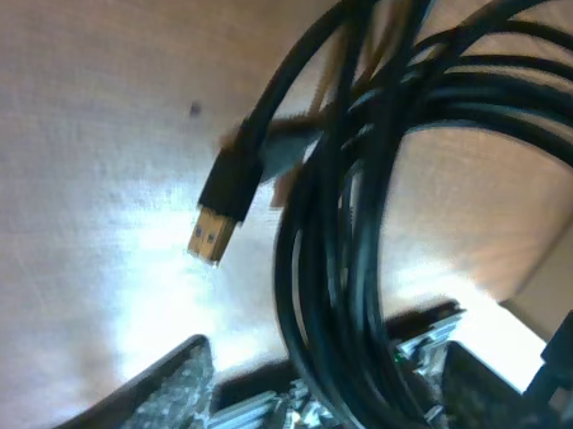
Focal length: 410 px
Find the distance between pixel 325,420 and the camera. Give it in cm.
40

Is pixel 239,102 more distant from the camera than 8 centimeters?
Yes

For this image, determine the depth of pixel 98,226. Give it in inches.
8

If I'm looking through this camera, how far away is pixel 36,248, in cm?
18

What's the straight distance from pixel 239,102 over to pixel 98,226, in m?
0.08

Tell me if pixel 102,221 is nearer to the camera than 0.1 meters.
No

